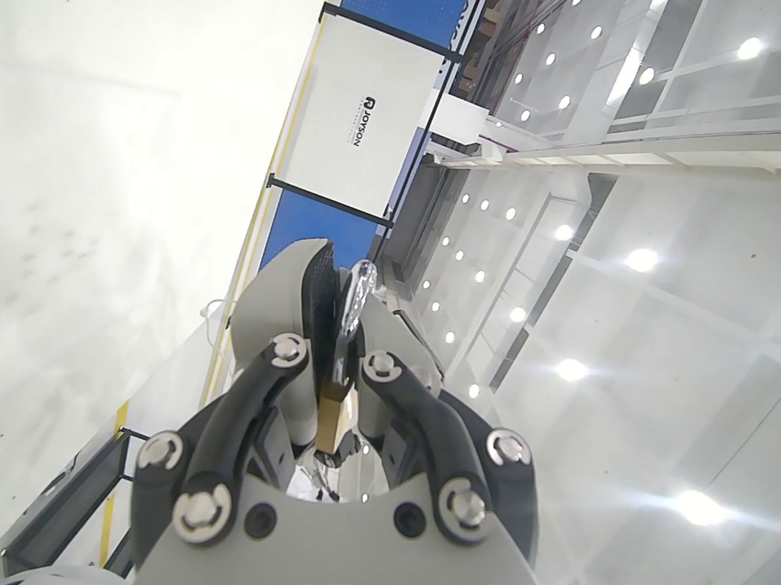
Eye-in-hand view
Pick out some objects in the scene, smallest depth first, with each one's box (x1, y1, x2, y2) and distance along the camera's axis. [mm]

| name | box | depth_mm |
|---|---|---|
| white display board | [281, 15, 443, 215] | 2789 |
| blue display board | [260, 191, 377, 269] | 3327 |
| ceiling light | [674, 490, 727, 526] | 4406 |
| ceiling light | [625, 248, 659, 273] | 6277 |
| ceiling light | [556, 359, 589, 382] | 6725 |

